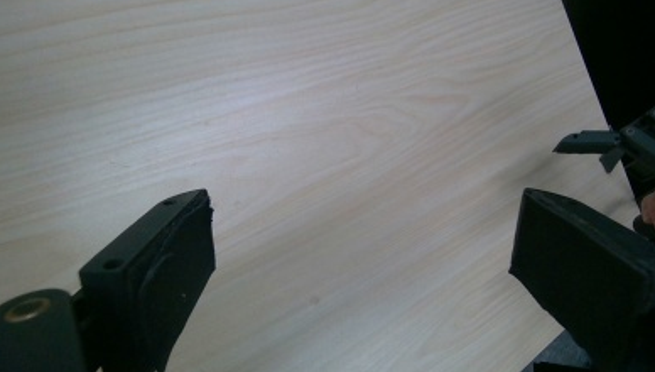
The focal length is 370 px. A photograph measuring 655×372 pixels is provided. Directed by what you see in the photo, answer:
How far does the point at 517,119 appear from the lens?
0.354 m

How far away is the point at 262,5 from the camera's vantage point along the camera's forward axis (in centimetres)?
25.8

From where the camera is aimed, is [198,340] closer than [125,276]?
No

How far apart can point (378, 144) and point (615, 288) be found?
22.5cm

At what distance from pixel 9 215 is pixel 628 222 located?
0.553 m

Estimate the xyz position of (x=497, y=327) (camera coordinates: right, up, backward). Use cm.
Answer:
(14.7, -12.2, -31.6)

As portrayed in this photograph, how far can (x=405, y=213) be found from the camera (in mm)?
290

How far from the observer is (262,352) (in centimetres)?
23.4

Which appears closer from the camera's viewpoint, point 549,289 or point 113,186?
point 549,289

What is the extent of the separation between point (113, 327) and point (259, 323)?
0.598ft

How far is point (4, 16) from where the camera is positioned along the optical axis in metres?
0.196

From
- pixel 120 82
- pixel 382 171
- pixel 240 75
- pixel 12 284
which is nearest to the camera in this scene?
pixel 12 284

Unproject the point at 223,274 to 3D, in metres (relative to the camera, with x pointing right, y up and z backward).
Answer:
(-0.065, -0.056, -0.229)

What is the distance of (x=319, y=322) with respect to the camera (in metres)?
0.251

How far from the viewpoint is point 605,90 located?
1.411 ft

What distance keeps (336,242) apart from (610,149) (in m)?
0.222

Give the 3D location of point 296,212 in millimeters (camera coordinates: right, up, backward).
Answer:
(-22, -18, -253)

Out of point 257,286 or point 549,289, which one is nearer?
point 549,289

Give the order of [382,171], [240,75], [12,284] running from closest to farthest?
[12,284], [240,75], [382,171]

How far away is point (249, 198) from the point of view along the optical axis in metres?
0.241

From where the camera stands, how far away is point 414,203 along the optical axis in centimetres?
29.4

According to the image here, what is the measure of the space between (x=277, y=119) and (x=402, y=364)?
0.202 metres

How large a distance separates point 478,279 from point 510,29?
0.247m
